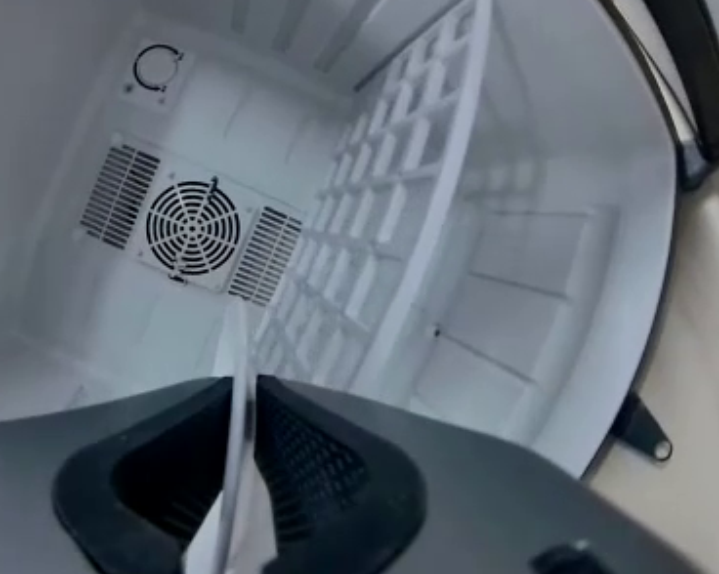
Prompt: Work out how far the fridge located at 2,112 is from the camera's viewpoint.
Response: 3 inches

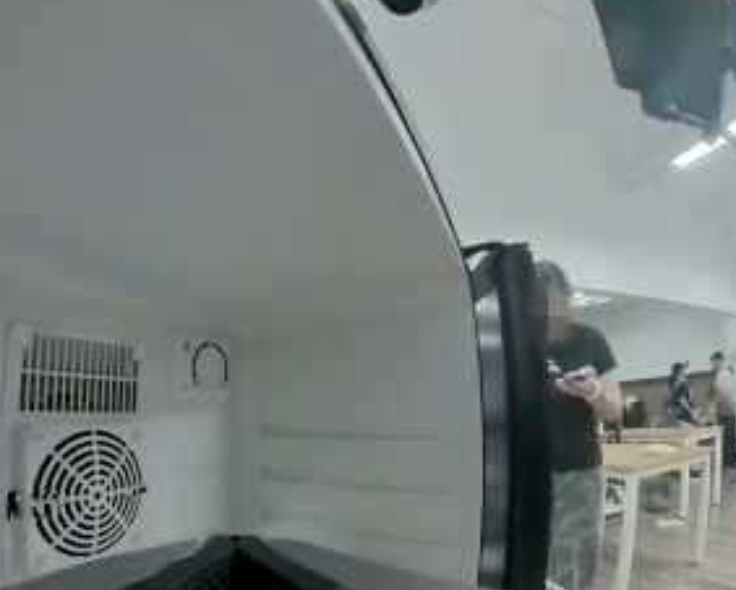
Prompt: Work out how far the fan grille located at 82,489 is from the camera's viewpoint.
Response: 7 inches

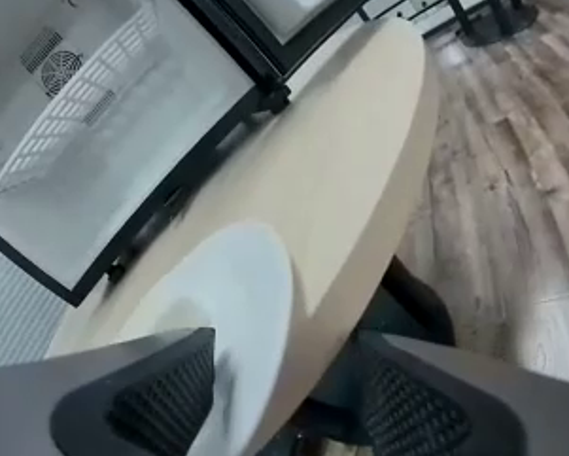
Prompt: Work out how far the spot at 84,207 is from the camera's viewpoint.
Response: 13 inches

